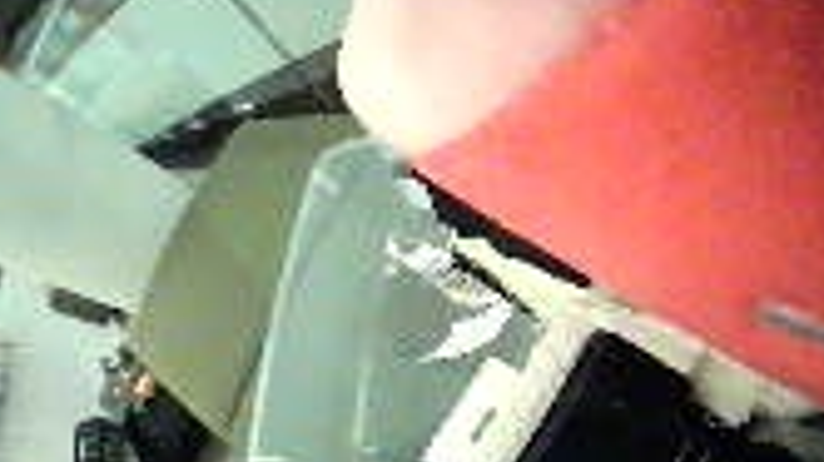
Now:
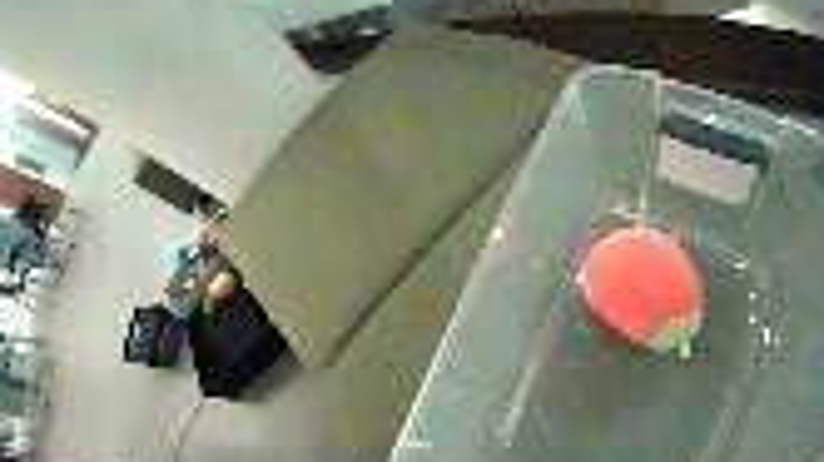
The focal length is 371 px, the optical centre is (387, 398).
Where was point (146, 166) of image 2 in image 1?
[56, 293]
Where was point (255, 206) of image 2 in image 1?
[153, 307]
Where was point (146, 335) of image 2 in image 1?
[91, 447]
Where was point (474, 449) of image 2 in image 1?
[331, 456]
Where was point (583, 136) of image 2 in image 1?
[338, 205]
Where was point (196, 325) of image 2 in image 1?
[132, 426]
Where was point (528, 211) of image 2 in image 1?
[309, 271]
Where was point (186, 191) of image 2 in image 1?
[96, 308]
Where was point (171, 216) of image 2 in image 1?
[88, 332]
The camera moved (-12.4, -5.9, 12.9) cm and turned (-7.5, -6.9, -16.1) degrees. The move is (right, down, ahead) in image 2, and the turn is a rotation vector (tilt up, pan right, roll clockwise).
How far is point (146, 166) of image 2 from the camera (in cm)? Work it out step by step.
In image 1: (56, 293)
Lens distortion: too large to triangulate
Depth by eye ≈ 148.0 cm
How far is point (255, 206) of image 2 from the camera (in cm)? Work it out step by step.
In image 1: (153, 307)
Lens distortion: too large to triangulate
Depth by eye ≈ 80.6 cm
